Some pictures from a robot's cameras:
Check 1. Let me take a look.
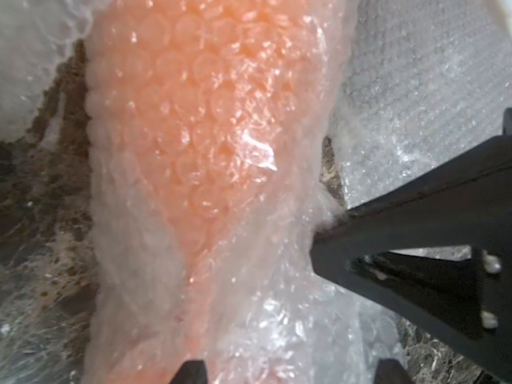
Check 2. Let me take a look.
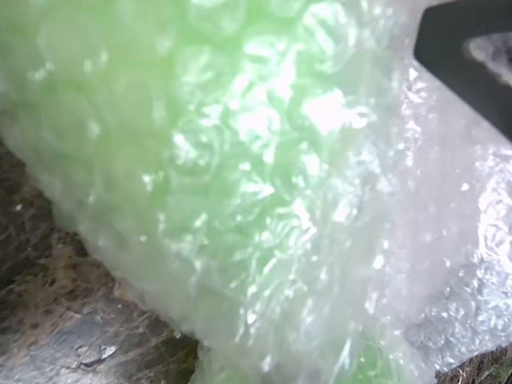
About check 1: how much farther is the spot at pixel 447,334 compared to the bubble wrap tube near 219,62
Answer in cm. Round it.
~2 centimetres
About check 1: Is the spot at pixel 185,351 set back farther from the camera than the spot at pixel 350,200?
no
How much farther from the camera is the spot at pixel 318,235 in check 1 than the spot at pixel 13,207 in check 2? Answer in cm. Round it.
2 centimetres
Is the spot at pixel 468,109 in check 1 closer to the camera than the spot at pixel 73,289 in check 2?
no
